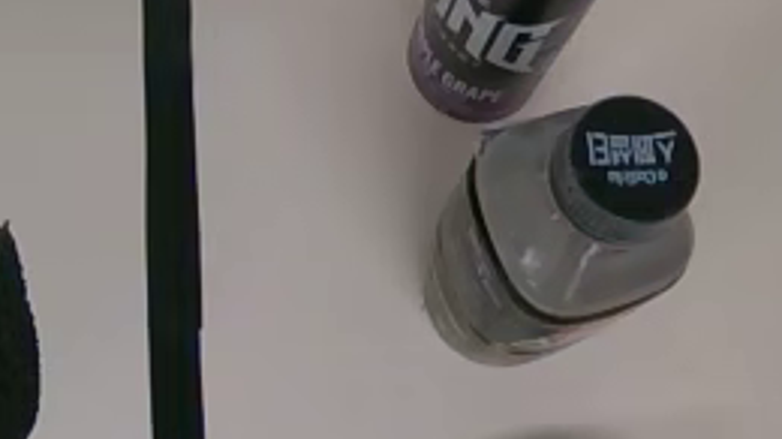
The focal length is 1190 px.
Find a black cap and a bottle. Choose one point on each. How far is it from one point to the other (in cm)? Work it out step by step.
Black cap: at (630, 166), depth ≈ 32.8 cm
Bottle: at (563, 230), depth ≈ 34.3 cm
Difference in the image plane ≈ 2.5 cm
Depth difference = 34.3 - 32.8 = 1.5 cm
Straight-line distance = √(difference in the image plane² + depth difference²) = √(2.5² + 1.5²) = 2.9 cm
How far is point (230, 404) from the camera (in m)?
0.440
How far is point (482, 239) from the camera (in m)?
0.369
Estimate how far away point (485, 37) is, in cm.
42.6
